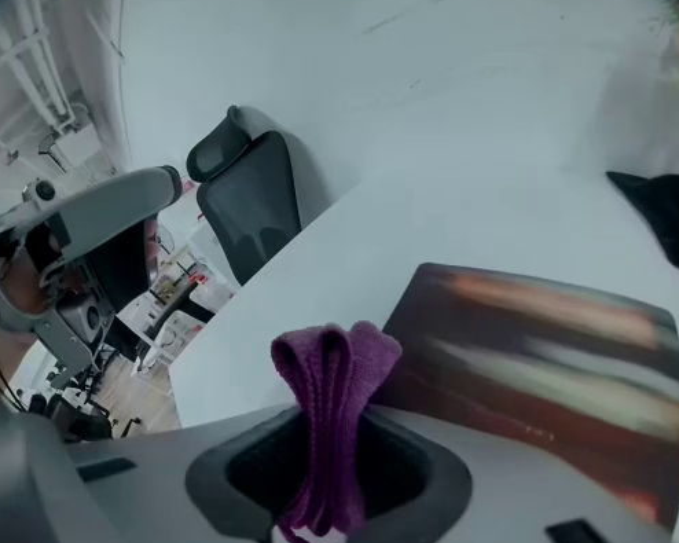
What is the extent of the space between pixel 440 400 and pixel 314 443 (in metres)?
0.078

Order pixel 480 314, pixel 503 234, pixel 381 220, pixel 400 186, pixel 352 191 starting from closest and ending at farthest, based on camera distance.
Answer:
pixel 480 314
pixel 503 234
pixel 381 220
pixel 400 186
pixel 352 191

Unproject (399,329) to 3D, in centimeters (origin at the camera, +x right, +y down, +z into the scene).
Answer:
(4.8, 4.5, 15.6)

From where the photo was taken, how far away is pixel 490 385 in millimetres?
96

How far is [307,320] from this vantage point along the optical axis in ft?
0.703

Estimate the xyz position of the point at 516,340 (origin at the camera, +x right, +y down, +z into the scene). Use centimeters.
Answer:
(11.8, 4.2, 10.8)

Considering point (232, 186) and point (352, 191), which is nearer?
point (352, 191)

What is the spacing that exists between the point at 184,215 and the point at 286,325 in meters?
1.466

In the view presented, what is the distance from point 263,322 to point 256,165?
587mm

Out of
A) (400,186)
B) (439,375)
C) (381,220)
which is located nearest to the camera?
(439,375)

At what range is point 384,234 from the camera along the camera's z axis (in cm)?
28.7

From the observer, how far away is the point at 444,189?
32.6 centimetres

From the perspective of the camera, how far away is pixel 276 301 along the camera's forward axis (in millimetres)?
269

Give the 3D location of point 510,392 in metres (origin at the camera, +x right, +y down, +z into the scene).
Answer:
(0.100, 0.067, 0.087)

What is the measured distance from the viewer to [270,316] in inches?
9.77

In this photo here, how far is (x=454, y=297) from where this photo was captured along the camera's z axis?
0.157 meters

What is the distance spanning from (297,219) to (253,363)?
0.550 meters

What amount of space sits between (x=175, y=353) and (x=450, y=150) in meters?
2.169

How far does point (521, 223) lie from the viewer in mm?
194

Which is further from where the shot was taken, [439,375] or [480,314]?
[480,314]

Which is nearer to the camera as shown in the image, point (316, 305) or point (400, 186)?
point (316, 305)

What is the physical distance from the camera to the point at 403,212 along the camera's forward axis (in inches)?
12.43

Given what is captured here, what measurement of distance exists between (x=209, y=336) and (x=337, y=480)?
11.45 inches
